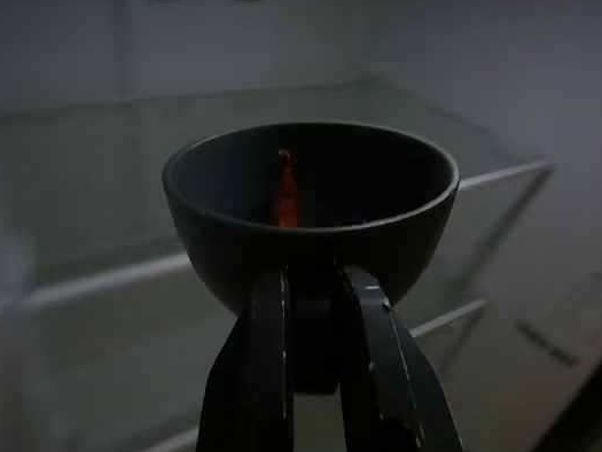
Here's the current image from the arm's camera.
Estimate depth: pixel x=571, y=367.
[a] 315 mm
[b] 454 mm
b
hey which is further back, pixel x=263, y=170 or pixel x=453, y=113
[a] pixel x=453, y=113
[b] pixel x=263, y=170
a
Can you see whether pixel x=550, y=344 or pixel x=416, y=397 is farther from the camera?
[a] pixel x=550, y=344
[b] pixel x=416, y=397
a
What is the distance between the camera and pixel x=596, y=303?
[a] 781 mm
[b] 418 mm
b
